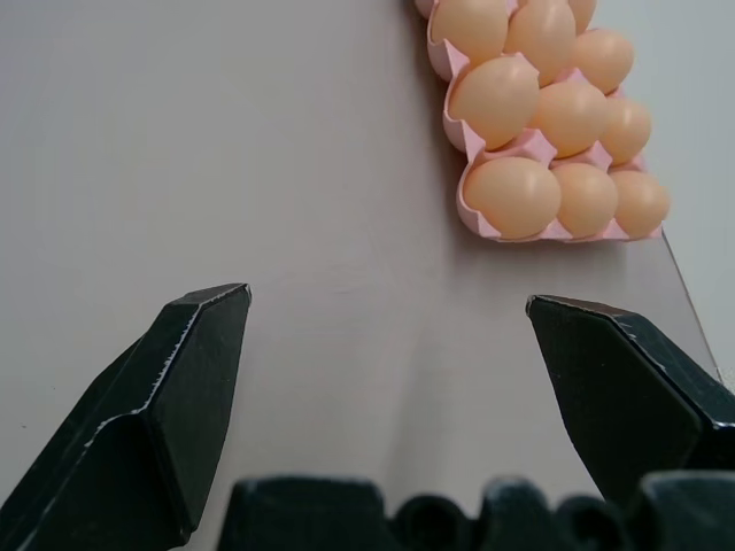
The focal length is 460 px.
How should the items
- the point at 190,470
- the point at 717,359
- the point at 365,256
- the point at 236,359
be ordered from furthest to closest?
the point at 717,359, the point at 365,256, the point at 236,359, the point at 190,470

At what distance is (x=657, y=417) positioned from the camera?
0.064 m

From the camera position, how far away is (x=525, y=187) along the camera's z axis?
205 mm

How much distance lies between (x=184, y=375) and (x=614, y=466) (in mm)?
70

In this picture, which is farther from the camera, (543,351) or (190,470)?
(543,351)

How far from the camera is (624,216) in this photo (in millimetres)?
243

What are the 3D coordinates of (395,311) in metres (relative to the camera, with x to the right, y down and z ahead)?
(0.014, 0.016, 0.190)

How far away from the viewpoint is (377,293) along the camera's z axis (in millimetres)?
190

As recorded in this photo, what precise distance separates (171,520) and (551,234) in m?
0.196

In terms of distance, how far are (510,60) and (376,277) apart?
12.5cm

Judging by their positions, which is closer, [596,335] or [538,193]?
[596,335]

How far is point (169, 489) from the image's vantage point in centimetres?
6.2

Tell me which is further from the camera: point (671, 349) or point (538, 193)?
point (538, 193)

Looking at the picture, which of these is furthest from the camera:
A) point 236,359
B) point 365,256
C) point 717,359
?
point 717,359

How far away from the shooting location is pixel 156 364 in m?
0.063

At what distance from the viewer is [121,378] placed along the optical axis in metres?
0.061

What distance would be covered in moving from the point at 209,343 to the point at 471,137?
0.583 ft

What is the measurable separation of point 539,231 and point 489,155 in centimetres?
4.6

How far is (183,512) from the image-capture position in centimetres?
6.5

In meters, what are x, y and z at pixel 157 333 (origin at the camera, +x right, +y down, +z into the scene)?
(-0.031, 0.009, 0.068)

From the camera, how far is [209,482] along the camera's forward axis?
0.247 ft

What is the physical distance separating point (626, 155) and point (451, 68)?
0.118 meters

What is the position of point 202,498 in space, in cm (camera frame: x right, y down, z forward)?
(-2.5, 3.6, 7.1)
